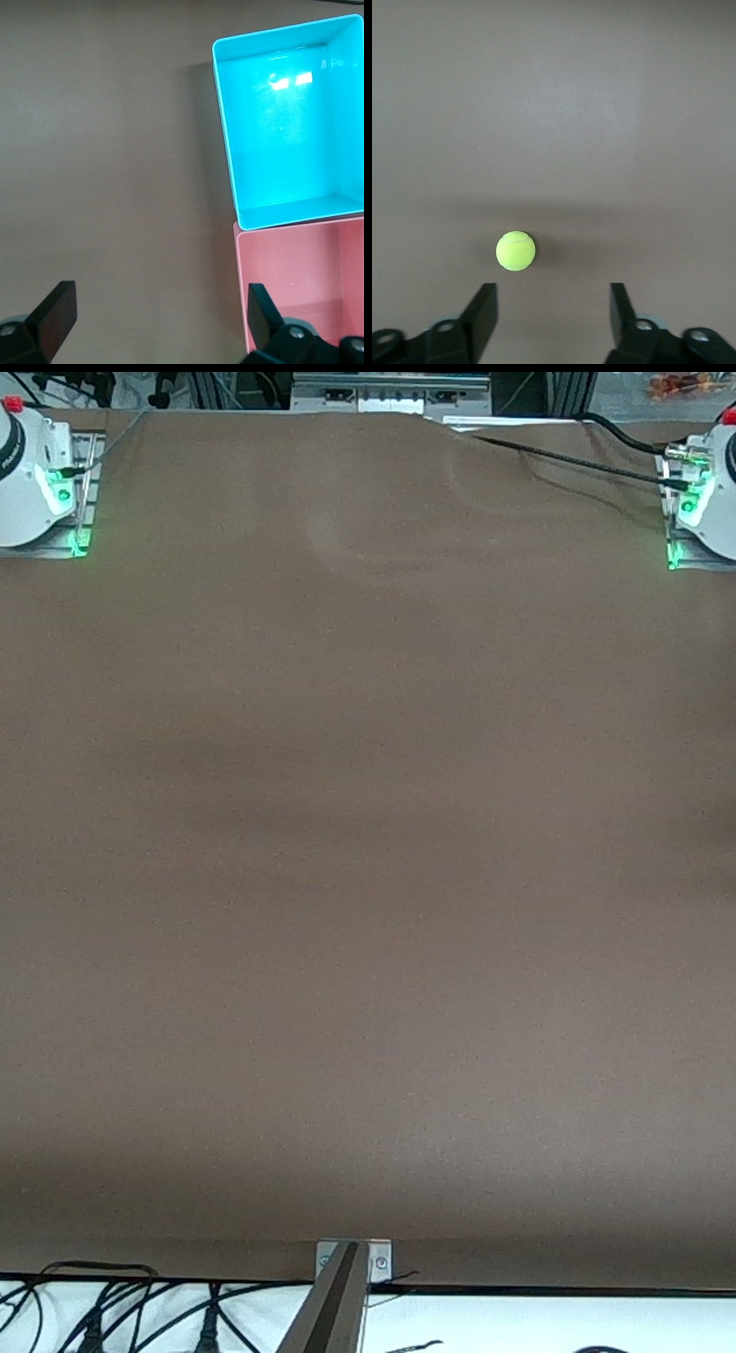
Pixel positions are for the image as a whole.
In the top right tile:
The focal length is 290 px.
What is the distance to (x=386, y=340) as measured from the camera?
0.343 feet

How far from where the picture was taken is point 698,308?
1.775 feet

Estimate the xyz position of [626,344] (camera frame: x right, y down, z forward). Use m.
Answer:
(0.024, 0.053, 0.094)

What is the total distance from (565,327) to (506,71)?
478 mm

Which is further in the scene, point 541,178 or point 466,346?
point 541,178

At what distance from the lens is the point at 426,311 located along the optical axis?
55.9 cm

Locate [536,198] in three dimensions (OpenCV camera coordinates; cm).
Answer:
(-3.0, 2.9, 52.8)

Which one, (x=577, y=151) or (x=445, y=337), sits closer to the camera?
(x=445, y=337)

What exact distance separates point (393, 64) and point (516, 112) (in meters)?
0.218

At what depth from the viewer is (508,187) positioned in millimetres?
527

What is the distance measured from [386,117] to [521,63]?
250 millimetres

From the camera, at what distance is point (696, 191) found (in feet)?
1.686

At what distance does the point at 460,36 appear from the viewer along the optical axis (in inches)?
19.73

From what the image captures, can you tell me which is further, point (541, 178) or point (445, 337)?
point (541, 178)

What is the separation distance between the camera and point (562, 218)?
53.1 cm

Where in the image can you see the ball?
[515, 250]

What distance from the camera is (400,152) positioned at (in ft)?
1.726

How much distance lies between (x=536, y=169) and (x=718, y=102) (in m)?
0.337
